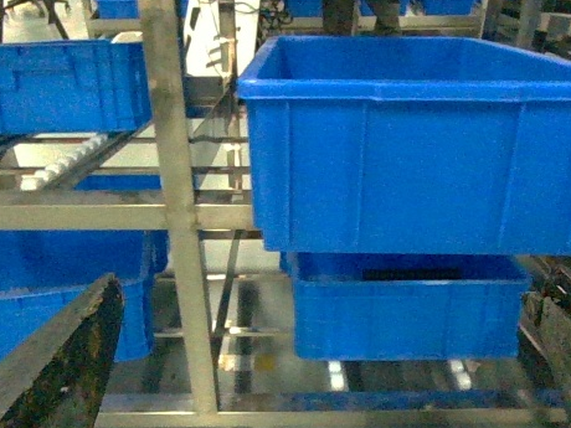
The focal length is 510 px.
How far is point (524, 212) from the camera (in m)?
0.477
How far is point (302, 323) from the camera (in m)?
0.895
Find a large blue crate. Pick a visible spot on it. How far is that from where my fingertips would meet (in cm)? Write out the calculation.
Where the fingertips would meet: at (333, 293), depth ≈ 10.0 cm
Large blue crate: at (52, 86), depth ≈ 90.6 cm
Forward = object depth - fingertip depth = 90.6 - 10.0 = 80.6 cm
Right of the fingertips ≈ -43.7 cm
Down from the fingertips ≈ -19.3 cm
Straight-line distance = sqrt(forward^2 + right^2 + down^2) = sqrt(80.6^2 + (-43.7)^2 + (-19.3)^2) = 93.7 cm
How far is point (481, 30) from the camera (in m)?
1.229
